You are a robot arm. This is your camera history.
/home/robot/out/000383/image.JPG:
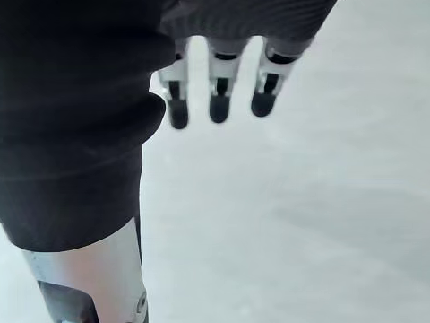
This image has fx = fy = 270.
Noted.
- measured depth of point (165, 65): 60 mm
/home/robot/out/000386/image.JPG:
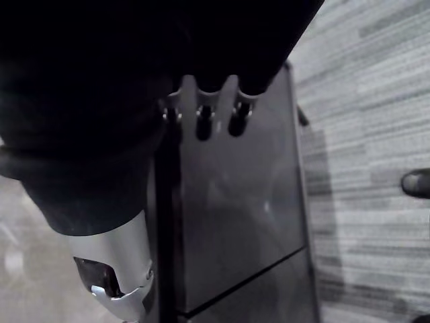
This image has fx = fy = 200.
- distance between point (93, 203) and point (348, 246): 666 mm
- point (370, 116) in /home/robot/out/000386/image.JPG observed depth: 537 mm
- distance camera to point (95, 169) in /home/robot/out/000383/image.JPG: 63 mm
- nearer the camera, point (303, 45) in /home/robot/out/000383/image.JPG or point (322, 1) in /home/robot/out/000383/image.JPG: Point (322, 1) in /home/robot/out/000383/image.JPG
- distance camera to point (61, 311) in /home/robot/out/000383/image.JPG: 84 mm
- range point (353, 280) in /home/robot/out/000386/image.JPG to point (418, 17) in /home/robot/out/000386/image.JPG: 685 mm
